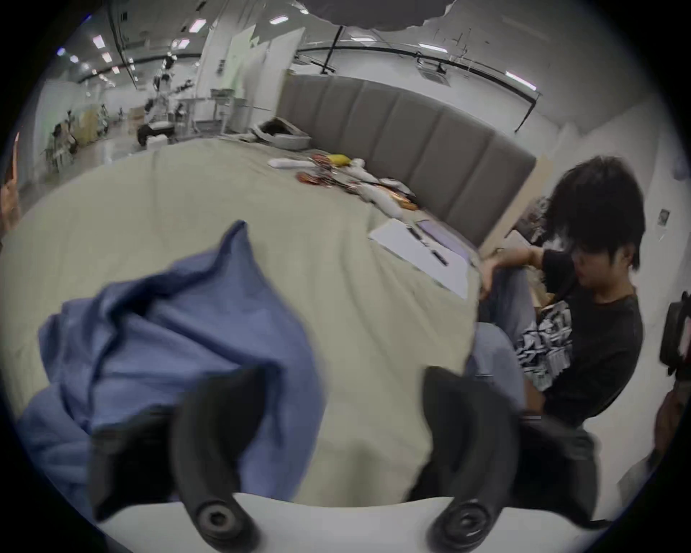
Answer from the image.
distance from camera to the surface at x=485, y=194 (inches)?
It's about 18.8 inches away.
Depth of the surface at x=472, y=284 from the viewer (inches)?
It's about 14.8 inches away.
What is the depth value of the surface at x=418, y=242 (inches)?
Around 16.1 inches.
How much farther into the scene does the surface at x=465, y=250 lie than the surface at x=426, y=320 (inches)?
Roughly 9.5 inches farther from the camera.
Q: distance between the surface at x=283, y=265 and the surface at x=426, y=320 (inches)?
Best guess: 7.8 inches.
farther from camera: the surface at x=251, y=113 or the surface at x=283, y=265?
That would be the surface at x=251, y=113.
How distant is the surface at x=251, y=113 from the surface at x=465, y=250 (inches)?
About 140.2 inches.
